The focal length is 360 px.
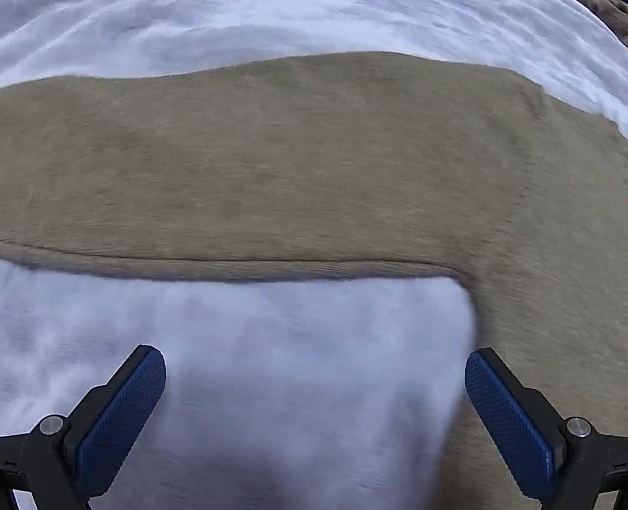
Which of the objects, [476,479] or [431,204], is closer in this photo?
[476,479]

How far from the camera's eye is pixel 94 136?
0.521ft

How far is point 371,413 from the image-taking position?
12.7 cm

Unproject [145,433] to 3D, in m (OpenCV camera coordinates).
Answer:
(-0.061, 0.065, 0.109)

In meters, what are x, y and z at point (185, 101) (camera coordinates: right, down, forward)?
(-0.072, -0.085, 0.179)

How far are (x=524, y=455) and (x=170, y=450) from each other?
0.112 meters

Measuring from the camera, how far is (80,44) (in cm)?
18.6

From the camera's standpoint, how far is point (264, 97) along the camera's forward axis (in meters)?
0.187

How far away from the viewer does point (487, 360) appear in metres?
0.099

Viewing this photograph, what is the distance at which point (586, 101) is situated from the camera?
251 millimetres

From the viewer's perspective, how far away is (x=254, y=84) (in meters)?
0.191

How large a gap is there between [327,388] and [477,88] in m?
0.207

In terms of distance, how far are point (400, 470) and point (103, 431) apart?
0.344 ft

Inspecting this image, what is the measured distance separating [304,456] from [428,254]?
0.334ft

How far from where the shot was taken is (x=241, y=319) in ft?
0.442

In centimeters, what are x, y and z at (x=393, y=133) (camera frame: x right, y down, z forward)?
(4.4, -6.7, 18.8)

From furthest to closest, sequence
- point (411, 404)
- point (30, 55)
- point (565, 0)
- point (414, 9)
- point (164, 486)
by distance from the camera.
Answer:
point (565, 0) → point (414, 9) → point (30, 55) → point (411, 404) → point (164, 486)

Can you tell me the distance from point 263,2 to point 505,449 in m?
0.333

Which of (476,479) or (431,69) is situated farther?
(431,69)

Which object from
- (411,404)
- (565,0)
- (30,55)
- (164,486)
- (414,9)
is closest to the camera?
(164,486)

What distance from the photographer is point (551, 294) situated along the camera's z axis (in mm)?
153

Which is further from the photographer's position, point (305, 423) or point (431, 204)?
point (431, 204)

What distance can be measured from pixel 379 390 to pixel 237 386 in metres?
0.054
